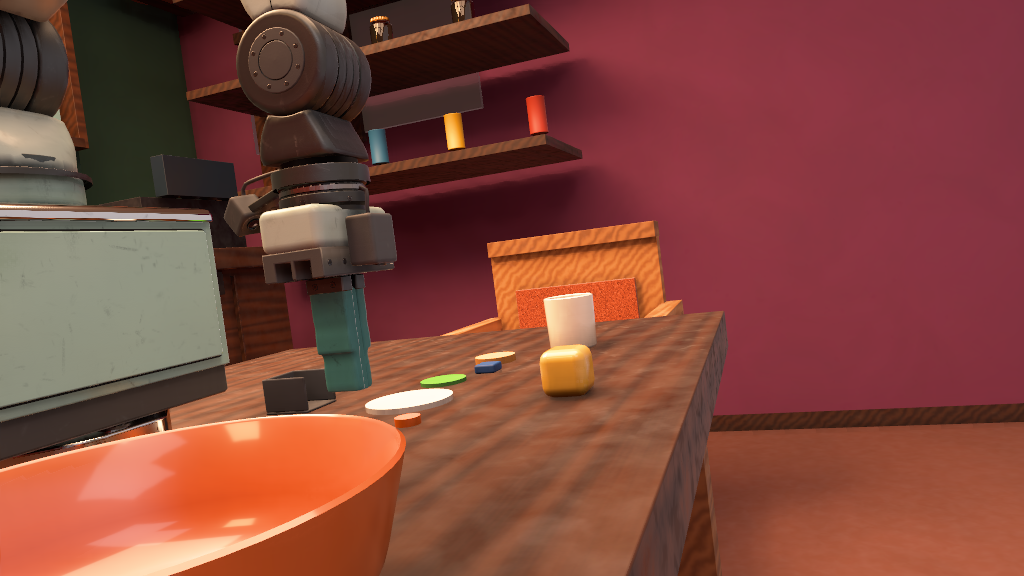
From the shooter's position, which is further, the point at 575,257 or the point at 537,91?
the point at 537,91

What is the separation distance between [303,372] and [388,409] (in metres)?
0.187

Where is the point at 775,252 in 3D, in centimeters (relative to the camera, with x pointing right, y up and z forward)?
(118.1, 15.9, 308.6)

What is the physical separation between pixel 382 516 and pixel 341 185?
28.8cm

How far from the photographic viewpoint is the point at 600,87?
3283mm

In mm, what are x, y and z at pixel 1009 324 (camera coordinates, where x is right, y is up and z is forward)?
(2032, -149, 2813)

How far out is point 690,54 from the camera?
313.6cm

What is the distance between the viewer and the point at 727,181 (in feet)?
10.265

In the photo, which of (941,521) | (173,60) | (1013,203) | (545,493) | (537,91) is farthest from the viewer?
(173,60)

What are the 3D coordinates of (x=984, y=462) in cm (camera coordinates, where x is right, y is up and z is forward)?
(167.8, -62.0, 244.5)

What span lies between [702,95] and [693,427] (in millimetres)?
2794

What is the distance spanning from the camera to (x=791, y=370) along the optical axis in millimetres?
3105

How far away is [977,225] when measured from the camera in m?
2.822

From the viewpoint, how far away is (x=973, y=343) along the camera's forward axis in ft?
9.386

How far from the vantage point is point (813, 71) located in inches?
117.12

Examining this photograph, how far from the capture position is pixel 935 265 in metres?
2.883

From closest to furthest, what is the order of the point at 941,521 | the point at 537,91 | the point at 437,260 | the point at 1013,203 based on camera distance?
the point at 941,521
the point at 1013,203
the point at 537,91
the point at 437,260

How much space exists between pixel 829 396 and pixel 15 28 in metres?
3.162

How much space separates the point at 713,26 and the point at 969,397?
6.336ft

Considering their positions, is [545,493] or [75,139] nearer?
[545,493]

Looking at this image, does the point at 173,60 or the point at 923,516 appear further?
the point at 173,60

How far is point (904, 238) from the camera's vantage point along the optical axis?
291.3 centimetres

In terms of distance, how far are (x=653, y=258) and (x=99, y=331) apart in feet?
5.824
